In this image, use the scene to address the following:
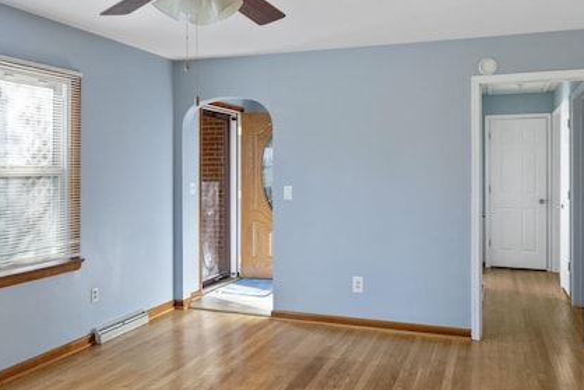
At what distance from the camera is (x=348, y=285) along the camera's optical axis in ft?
14.3

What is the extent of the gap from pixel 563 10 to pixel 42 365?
13.8ft

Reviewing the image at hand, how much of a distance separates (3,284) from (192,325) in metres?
1.65

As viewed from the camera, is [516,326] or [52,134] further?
[516,326]

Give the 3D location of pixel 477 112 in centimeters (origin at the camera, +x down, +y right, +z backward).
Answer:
(-65, 145, -388)

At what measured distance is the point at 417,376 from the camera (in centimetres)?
327

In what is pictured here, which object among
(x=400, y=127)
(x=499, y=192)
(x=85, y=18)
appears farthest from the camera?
(x=499, y=192)

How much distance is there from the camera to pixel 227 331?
4.23 m

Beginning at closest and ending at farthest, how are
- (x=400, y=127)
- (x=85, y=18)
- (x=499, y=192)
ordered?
(x=85, y=18) → (x=400, y=127) → (x=499, y=192)

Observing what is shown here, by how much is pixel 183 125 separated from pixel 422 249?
2518 millimetres

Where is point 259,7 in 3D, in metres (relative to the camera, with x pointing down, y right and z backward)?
(-0.89, -0.15, -2.35)

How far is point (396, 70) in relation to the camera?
4093 mm

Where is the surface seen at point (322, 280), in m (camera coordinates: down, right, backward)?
(0.74, 0.27, -4.45)

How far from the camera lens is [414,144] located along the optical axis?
4.07 metres

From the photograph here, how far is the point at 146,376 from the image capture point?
335 cm

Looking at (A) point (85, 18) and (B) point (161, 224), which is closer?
(A) point (85, 18)

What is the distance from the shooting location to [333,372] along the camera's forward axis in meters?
3.38

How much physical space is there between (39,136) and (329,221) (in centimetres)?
233

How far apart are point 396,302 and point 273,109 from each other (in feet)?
6.53

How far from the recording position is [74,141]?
147 inches

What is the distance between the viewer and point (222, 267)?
20.2 ft

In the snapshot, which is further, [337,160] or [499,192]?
[499,192]

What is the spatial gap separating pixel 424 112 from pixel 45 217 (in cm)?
294
